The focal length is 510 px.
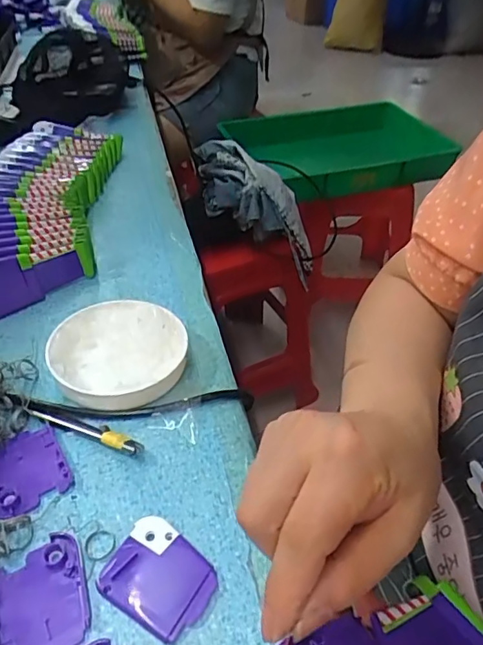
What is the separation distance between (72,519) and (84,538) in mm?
16

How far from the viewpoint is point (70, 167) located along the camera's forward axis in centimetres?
60.0

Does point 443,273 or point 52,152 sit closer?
point 443,273

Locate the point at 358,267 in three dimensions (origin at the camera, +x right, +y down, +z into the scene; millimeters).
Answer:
(402, -189, 1732)

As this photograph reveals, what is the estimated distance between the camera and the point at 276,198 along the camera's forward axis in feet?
3.206

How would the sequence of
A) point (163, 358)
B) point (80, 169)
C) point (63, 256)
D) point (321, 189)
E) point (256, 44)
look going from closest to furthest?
point (163, 358), point (63, 256), point (80, 169), point (321, 189), point (256, 44)

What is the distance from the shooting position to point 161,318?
42.0 centimetres

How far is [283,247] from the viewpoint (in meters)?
1.002

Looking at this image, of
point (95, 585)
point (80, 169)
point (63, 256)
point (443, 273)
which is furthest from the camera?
point (80, 169)

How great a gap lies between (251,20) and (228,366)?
119.6cm

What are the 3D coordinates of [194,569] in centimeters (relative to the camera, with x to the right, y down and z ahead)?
(-2.7, 14.4, 29.5)

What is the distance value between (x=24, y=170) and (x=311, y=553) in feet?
1.760

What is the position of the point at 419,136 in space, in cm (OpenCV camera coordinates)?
(46.4, -48.6, 131.7)

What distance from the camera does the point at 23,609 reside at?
277mm

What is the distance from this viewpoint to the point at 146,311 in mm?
424

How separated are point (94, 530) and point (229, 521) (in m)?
0.084

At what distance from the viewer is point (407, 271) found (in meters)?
0.392

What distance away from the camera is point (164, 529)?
312 millimetres

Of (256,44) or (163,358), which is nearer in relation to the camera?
(163,358)

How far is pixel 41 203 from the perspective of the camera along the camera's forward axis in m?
0.529

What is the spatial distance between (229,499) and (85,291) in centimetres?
25.3

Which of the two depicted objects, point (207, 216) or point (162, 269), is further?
point (207, 216)

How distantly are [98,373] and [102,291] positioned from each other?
11.3 cm
